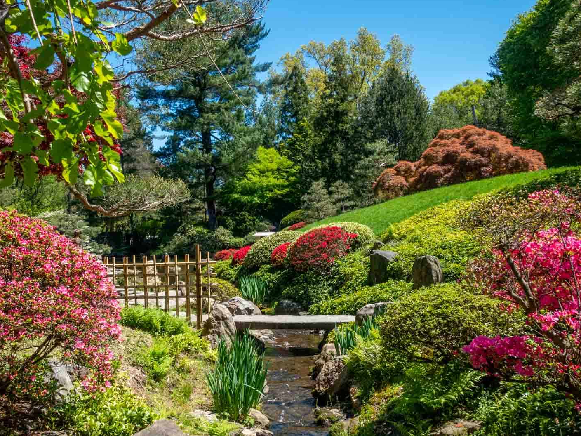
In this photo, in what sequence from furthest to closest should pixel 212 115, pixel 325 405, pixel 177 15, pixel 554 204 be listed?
pixel 212 115
pixel 177 15
pixel 325 405
pixel 554 204

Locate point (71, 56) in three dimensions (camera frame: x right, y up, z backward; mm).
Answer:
(-688, 508, -1390)

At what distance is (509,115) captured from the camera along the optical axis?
1171 inches

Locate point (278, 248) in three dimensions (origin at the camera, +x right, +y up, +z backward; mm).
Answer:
(-401, -1027, -15048)

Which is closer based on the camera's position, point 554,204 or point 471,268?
point 554,204

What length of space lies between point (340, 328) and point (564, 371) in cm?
524

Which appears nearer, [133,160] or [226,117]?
[226,117]

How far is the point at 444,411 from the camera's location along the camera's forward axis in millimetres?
4298

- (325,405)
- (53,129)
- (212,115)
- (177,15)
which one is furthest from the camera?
(212,115)

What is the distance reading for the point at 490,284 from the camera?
4045mm

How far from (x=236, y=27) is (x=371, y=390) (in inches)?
216

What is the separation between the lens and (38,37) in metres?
1.19

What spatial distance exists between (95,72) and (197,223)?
88.0 ft

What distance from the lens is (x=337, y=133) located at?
90.5 ft

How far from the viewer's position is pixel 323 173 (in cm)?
2742

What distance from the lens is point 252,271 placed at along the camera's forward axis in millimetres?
16363

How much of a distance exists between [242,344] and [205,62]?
5.24m

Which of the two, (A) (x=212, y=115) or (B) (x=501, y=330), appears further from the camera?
(A) (x=212, y=115)

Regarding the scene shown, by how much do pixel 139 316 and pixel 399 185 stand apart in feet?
53.5

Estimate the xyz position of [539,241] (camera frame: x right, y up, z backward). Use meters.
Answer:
(1.93, -0.19, -3.60)

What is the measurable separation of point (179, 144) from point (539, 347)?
83.2 ft

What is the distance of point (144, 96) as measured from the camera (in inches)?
987

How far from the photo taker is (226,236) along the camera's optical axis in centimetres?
2542
